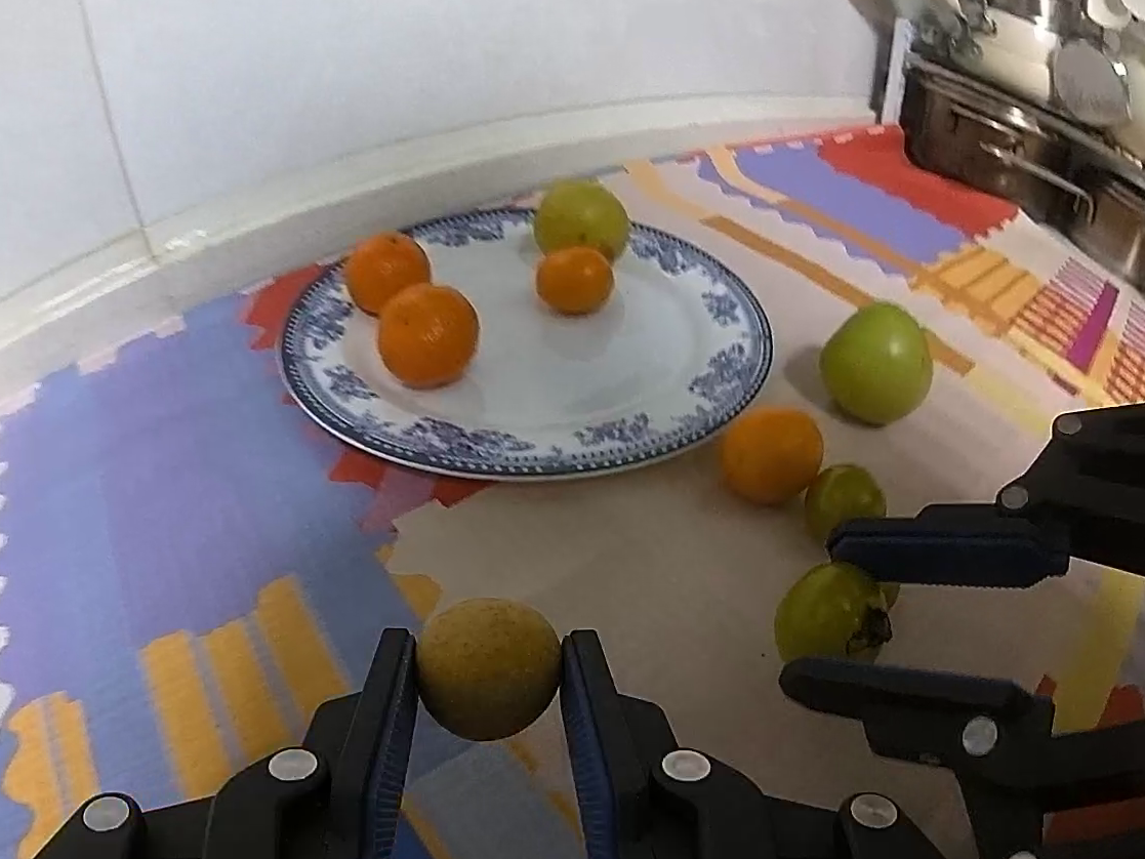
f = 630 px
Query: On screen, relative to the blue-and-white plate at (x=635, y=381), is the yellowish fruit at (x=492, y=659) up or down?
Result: down
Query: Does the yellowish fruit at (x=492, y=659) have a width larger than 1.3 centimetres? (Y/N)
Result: Y
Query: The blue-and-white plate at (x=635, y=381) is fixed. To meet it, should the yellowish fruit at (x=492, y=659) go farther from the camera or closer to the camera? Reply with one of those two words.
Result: farther
